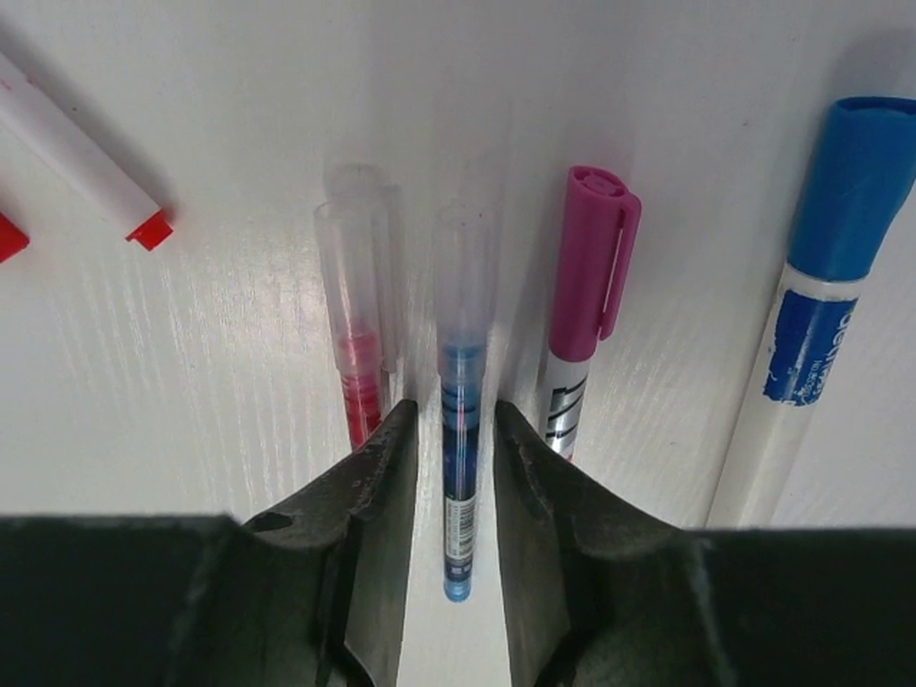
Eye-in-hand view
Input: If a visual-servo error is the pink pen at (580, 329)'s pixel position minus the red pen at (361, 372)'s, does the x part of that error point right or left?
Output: Right
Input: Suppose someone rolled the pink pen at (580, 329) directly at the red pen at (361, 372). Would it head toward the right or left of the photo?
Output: Left
